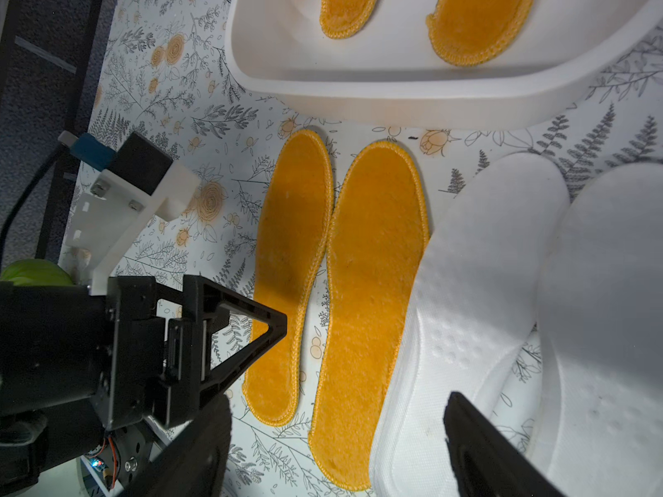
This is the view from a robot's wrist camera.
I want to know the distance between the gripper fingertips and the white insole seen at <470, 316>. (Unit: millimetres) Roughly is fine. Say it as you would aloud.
One hundred sixteen millimetres.
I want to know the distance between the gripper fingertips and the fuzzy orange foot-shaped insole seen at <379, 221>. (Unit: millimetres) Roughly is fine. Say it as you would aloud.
One hundred thirty-eight millimetres.
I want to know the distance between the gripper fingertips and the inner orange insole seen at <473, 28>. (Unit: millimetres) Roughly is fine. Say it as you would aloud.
Two hundred thirty-two millimetres.
